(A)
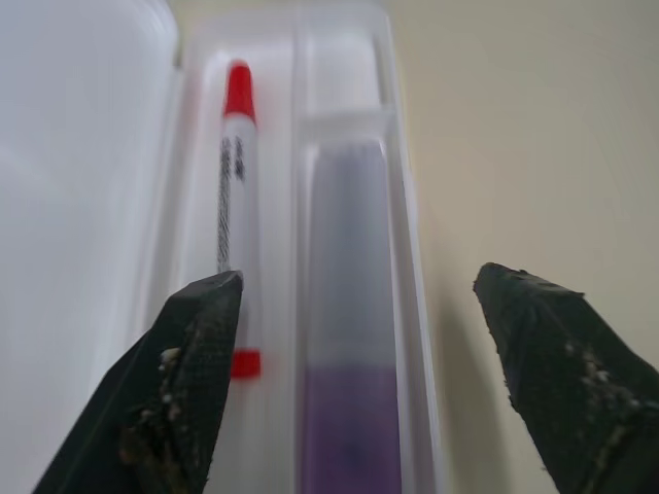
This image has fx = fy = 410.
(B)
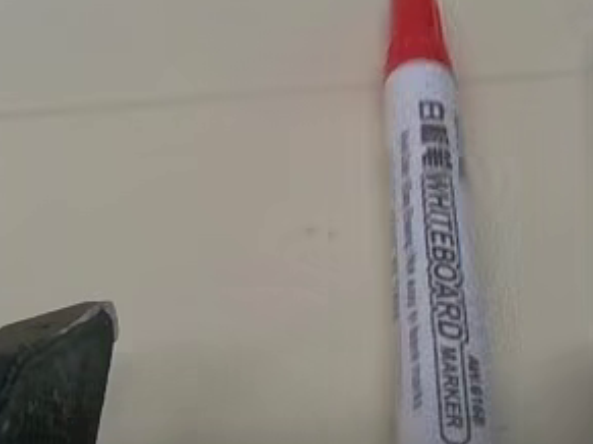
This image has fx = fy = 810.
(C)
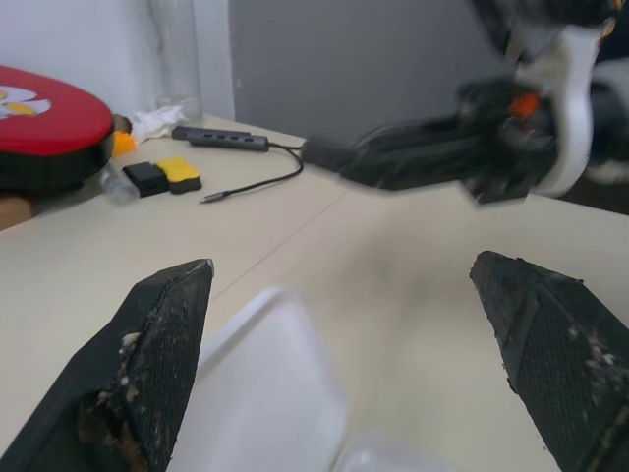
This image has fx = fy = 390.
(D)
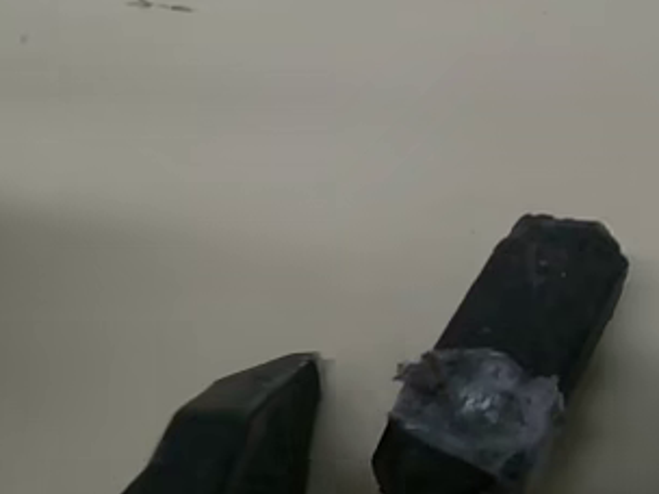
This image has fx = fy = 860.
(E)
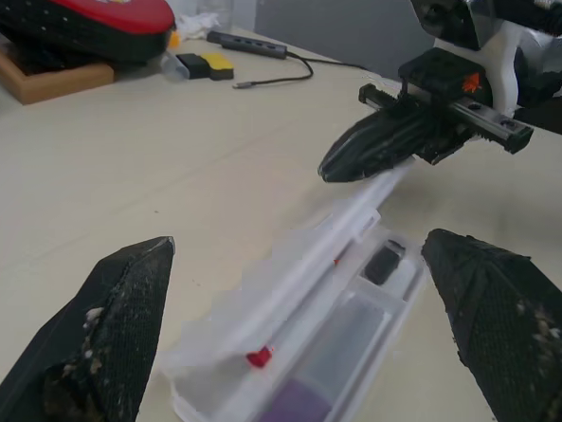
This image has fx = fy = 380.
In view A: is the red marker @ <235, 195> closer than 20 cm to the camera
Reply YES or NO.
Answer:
YES
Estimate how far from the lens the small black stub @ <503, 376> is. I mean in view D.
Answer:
8.4 cm
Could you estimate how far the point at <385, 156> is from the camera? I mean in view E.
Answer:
23.1 cm
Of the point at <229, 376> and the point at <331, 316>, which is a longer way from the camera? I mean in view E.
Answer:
The point at <331, 316>
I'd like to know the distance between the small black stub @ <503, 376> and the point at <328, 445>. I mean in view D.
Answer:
2.4 cm
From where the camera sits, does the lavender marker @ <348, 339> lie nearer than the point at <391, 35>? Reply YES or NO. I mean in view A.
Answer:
YES
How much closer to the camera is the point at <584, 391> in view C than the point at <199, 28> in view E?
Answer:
69.7 cm
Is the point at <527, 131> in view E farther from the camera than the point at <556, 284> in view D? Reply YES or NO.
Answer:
YES
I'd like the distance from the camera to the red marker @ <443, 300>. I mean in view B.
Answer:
12.6 cm
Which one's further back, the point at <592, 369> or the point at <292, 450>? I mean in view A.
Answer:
The point at <292, 450>
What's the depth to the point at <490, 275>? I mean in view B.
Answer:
14.6 cm
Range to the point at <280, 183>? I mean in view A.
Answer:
15.0 cm
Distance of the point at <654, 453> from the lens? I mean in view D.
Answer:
9.2 cm
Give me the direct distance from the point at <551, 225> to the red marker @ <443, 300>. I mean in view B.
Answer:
3.9 cm
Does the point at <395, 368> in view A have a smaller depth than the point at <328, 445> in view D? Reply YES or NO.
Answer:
NO
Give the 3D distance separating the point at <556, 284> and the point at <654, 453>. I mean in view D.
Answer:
2.3 cm
